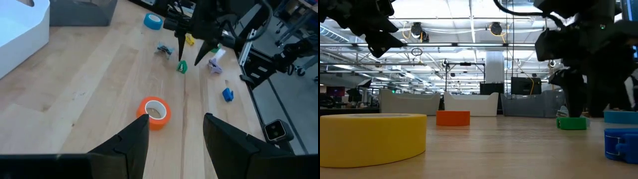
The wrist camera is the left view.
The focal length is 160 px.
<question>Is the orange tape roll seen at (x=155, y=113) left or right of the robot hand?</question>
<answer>left</answer>
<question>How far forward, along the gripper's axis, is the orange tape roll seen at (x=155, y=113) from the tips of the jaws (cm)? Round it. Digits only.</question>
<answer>19</answer>
